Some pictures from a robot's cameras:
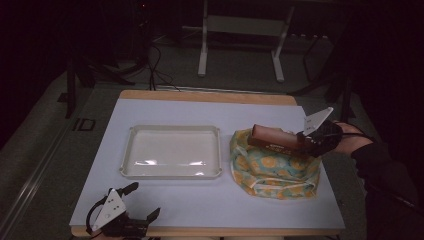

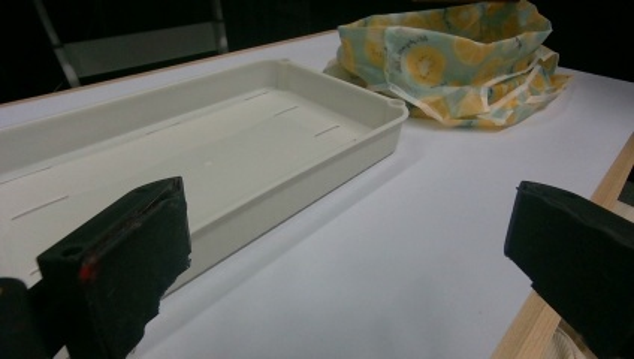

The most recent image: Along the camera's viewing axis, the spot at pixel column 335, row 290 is 188 mm out.
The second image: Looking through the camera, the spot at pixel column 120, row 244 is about 61 mm away.
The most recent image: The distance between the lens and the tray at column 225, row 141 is 312 mm.
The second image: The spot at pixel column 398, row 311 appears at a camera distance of 179 mm.
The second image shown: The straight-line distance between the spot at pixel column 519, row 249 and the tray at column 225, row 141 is 273 mm.
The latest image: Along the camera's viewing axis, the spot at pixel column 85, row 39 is 1504 mm out.
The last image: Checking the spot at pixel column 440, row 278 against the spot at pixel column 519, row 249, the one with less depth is the spot at pixel column 519, row 249.
